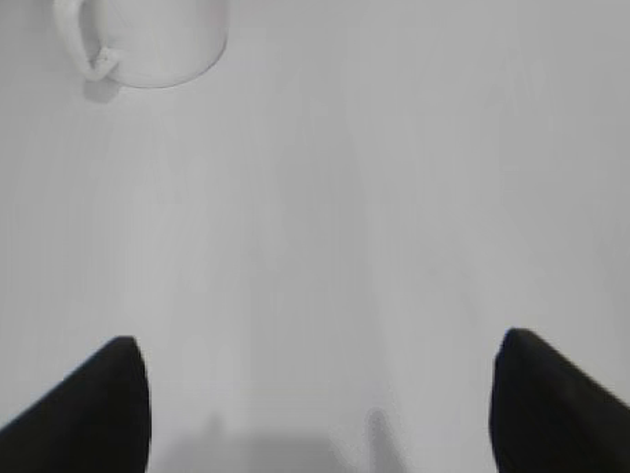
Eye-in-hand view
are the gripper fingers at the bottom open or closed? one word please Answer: open
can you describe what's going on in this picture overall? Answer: it's a mostly empty, pale grey-white surface with a white mug partly cut off at the top left. two dark, blurry gripper fingers poke in from the bottom corners, and there's a soft shadow between them at the bottom edge.
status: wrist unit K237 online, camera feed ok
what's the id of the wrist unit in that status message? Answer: it's K237
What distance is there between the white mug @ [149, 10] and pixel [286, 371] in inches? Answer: 7.6
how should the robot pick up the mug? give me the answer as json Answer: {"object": "white mug", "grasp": "by the handle or around the body", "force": "gentle but firm", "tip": "keep it level in case there's something inside"}
